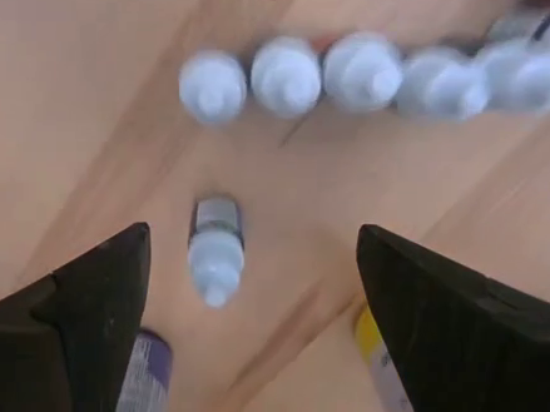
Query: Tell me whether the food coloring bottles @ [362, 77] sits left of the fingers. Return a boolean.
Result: false
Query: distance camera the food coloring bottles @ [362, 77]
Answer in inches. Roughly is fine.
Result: 4
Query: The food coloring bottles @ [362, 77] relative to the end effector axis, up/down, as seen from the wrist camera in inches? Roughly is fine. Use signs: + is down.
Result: -2
